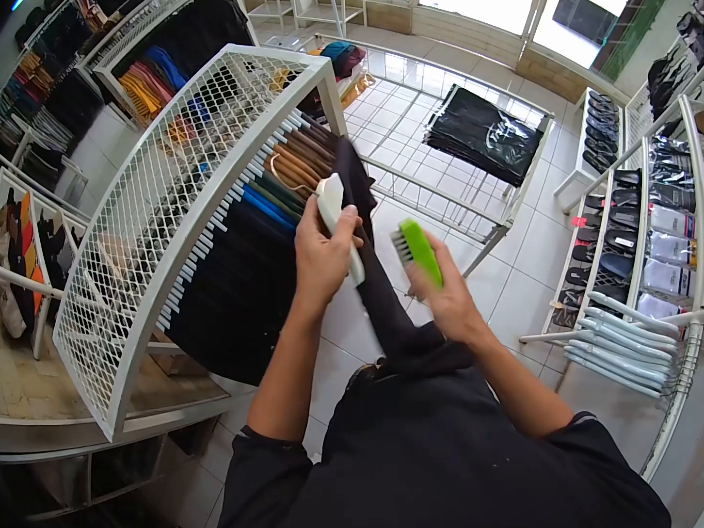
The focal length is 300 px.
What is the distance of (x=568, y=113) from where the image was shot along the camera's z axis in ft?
4.93

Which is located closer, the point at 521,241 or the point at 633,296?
the point at 633,296

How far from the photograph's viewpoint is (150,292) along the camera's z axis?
1.493 feet

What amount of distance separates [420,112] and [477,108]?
0.876 feet

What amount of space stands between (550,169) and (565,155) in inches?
6.87

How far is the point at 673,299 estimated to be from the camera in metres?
0.45

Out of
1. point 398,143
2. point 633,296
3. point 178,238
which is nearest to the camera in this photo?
point 178,238

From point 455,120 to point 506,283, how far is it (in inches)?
33.71

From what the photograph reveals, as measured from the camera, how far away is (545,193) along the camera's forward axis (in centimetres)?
143.8

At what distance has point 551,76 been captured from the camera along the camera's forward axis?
1.46 metres

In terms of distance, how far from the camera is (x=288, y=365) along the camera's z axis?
0.33 meters

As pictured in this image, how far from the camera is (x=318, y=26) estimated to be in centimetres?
215.6

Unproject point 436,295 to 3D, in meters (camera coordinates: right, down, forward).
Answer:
(0.097, 0.037, 0.335)

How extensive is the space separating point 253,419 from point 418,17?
2.68 metres

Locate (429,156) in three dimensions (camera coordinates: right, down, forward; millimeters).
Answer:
(298, -426, 1095)

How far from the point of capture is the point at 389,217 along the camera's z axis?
1.48 metres

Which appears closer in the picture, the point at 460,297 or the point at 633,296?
the point at 460,297

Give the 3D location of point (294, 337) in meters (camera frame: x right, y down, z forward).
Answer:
(-0.067, 0.083, 0.331)

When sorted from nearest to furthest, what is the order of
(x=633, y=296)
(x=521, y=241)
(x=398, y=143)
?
1. (x=633, y=296)
2. (x=398, y=143)
3. (x=521, y=241)

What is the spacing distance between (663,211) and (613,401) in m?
0.69

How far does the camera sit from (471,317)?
33.2 centimetres

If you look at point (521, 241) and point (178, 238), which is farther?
point (521, 241)

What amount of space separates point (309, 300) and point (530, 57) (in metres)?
2.31
